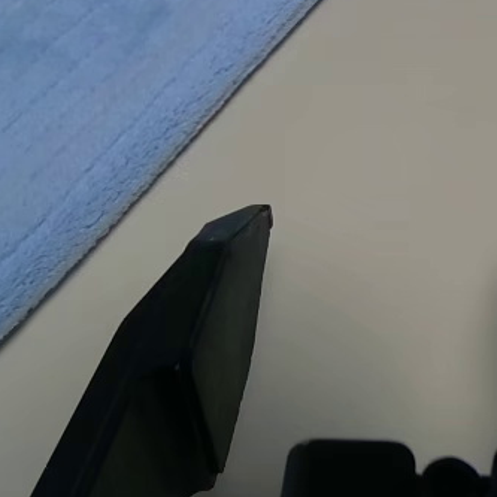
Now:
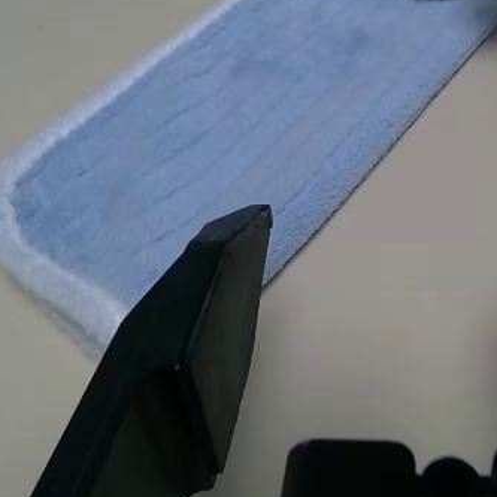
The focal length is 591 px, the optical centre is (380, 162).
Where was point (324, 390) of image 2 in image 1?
hidden
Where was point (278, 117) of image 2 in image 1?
[39, 115]
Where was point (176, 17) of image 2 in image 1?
out of view
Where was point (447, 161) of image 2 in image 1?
[251, 166]
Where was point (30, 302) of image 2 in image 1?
out of view
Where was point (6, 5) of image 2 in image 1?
out of view
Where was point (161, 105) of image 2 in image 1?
out of view
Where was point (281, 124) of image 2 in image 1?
[40, 125]
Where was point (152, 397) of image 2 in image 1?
on the gripper
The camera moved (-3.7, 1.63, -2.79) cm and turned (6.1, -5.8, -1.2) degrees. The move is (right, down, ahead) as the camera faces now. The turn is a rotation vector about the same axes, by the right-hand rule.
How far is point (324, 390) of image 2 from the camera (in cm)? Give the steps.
Match in image 1: hidden, so can't triangulate
Estimated depth ≈ 13.6 cm
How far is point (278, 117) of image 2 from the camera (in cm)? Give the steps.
Match in image 1: (39, 115)
Lens distortion: small
With the camera's turn undone = (39, 115) rotated by (-6.1, 5.8, 1.2) degrees = (116, 173)
Shift in x = 116 - 278 = -162 px
Pixels from centre = 116 - 380 = -264 px
Depth = (focal length × move right - pixels from centre × move ahead) / shift = (591 × (-3.7) - (-264) × (-2.79)) / (-162) = (-2186.7 - 736.56) / (-162) = -2923.26 / (-162) = 18.0 cm
